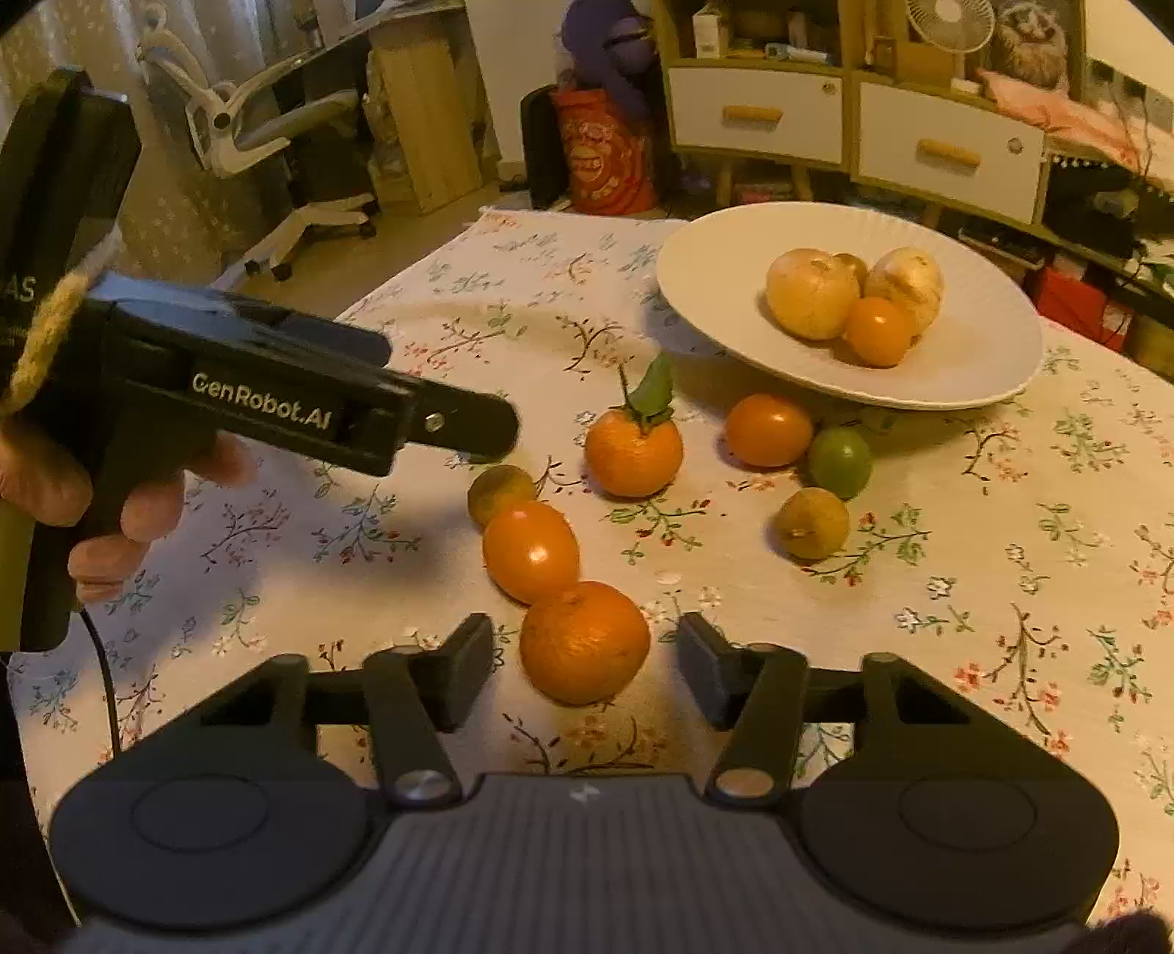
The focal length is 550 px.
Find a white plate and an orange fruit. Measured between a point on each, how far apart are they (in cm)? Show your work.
White plate: pixel (980, 352), depth ~ 20.9 cm
Orange fruit: pixel (585, 641), depth ~ 14.3 cm
Difference across the image ~ 22.4 cm
Depth difference = 20.9 - 14.3 = 6.6 cm
Straight-line distance = sqrt(difference across the image**2 + depth difference**2) = sqrt(22.4**2 + 6.6**2) = 23.4 cm
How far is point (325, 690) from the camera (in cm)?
8.4
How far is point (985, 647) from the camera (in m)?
0.141
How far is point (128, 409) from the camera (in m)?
0.103
